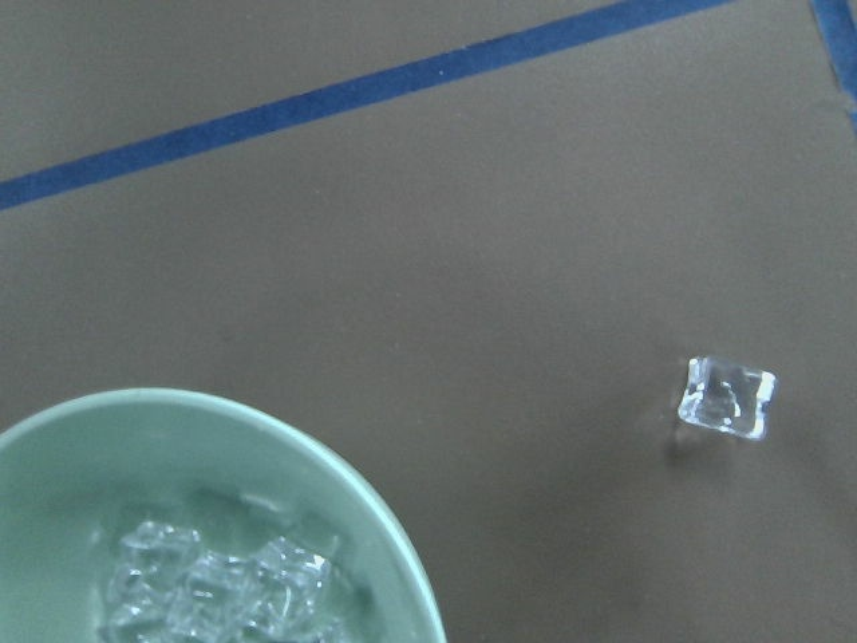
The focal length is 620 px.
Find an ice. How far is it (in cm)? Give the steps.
Location: (727, 394)
Edge pixels: (687, 387), (768, 406)
Size in the image = sqrt((768 - 687)**2 + (406 - 387)**2) = 83 px
Physical size ~ 2.2 cm
Depth = focal length * physical size / size in the image = 620 * 2.2 / 83 = 16.4 cm
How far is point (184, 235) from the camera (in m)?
0.203
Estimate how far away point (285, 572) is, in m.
0.177
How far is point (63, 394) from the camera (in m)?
0.203
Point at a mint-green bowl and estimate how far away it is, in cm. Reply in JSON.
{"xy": [102, 462], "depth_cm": 16.2}
